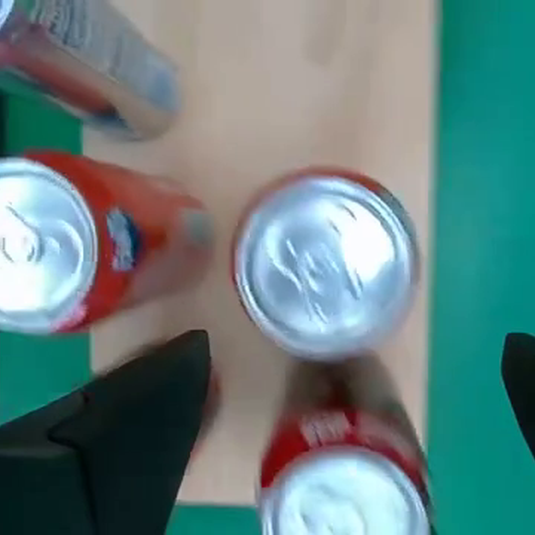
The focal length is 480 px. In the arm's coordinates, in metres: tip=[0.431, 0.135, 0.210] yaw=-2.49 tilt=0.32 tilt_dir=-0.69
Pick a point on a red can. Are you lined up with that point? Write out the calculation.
Red can: at (76, 237)
Going straight down, the gripper lands at: (355, 327)
Gap right in the picture ≈ -0.084 m
Gap up in the picture ≈ 0.026 m
Picture right, in the arm's axes = (cos(yaw), sin(yaw)) = (cos(-2.49), sin(-2.49)) = (-0.795, -0.606)
Picture up, in the arm's axes = (-sin(yaw), cos(yaw)) = (0.606, -0.795)
Move = gap right × picture right + gap up × picture up = -0.084 × (-0.795, -0.606) + 0.026 × (0.606, -0.795) = (0.083, 0.030) m
Goal = tip + move = (0.431, 0.135) + (0.083, 0.030) = (0.514, 0.165) m
Distance to move = √(0.083² + 0.030²) = 0.088 m
Lined up (within 0.02 m)? 0.088 ≥ 0.02, so no
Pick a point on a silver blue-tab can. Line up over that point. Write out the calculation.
Silver blue-tab can: at (63, 49)
Going straight down, the gripper lands at: (355, 327)
Gap right in the picture ≈ -0.109 m
Gap up in the picture ≈ 0.097 m
Picture right, in the arm's axes = (cos(yaw), sin(yaw)) = (cos(-2.49), sin(-2.49)) = (-0.795, -0.606)
Picture up, in the arm's axes = (-sin(yaw), cos(yaw)) = (0.606, -0.795)
Move = gap right × picture right + gap up × picture up = -0.109 × (-0.795, -0.606) + 0.097 × (0.606, -0.795) = (0.145, -0.011) m
Goal = tip + move = (0.431, 0.135) + (0.145, -0.011) = (0.576, 0.124) m
Distance to move = √(0.145² + (-0.011)²) = 0.145 m
Lined up already (within 0.02 m)? 0.145 ≥ 0.02, so no
